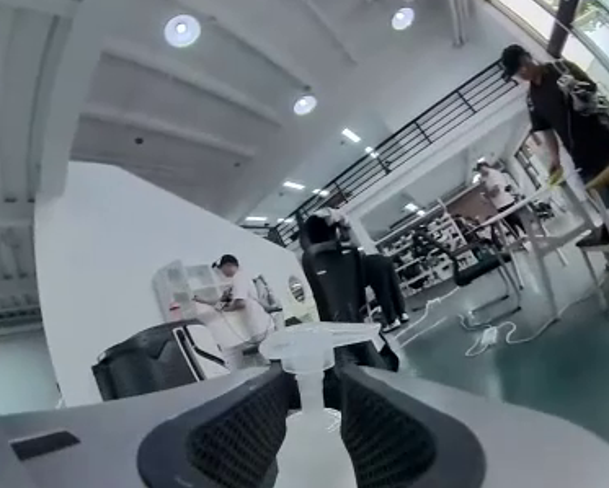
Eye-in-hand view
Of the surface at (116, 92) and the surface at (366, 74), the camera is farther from the surface at (366, 74).
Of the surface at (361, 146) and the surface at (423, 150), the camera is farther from the surface at (361, 146).
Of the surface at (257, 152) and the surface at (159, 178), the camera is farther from the surface at (257, 152).
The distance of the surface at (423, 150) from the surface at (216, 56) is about 16.3 ft.
